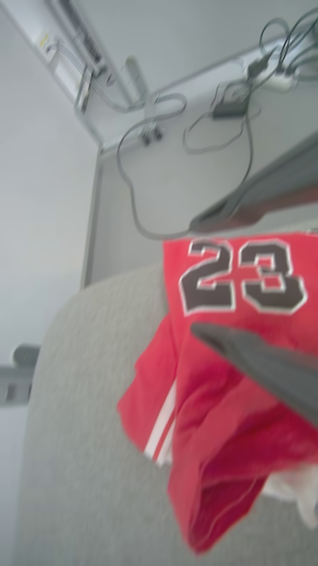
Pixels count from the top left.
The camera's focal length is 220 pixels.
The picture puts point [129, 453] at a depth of 8.4 inches.
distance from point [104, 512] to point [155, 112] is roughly 55.2 inches
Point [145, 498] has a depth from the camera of 7.5 inches.
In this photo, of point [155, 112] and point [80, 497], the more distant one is point [155, 112].
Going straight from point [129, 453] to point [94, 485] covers 2.2 inches.
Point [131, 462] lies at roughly 8.2 inches from the camera.
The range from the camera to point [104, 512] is 8.0 inches.
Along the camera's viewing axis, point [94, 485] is 8.6 inches out.
